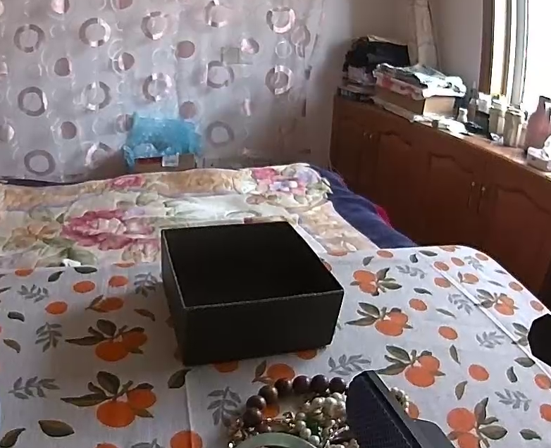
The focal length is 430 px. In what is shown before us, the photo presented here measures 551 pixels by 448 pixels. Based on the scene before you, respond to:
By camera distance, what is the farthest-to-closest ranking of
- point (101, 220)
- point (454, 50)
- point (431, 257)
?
1. point (454, 50)
2. point (101, 220)
3. point (431, 257)

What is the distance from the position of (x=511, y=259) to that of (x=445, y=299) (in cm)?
116.2

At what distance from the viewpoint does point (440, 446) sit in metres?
0.078

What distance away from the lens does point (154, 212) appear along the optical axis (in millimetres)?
1274

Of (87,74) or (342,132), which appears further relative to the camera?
(342,132)

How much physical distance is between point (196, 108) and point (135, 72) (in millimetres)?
359

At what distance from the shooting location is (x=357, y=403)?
0.107m

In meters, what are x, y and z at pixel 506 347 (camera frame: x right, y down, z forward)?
(0.235, 0.113, 0.375)

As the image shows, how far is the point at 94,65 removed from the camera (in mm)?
1850

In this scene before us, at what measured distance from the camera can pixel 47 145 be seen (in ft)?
6.208

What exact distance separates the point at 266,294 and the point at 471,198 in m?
1.394

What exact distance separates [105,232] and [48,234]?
0.537 ft

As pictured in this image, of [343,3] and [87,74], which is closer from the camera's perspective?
[87,74]

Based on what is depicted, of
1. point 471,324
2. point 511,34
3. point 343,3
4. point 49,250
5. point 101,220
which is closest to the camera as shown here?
point 471,324

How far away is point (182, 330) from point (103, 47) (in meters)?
1.937

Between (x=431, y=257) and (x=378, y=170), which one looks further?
(x=378, y=170)

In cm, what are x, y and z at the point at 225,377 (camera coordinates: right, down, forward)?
(-3.5, 11.4, 30.8)

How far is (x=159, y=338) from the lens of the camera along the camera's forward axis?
1.109ft

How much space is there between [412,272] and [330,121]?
6.668 feet

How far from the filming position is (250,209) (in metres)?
1.350

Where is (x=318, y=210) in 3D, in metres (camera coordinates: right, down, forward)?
(0.140, -0.042, 1.387)

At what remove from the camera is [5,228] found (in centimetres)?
107.7

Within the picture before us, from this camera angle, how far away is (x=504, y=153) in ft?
4.746
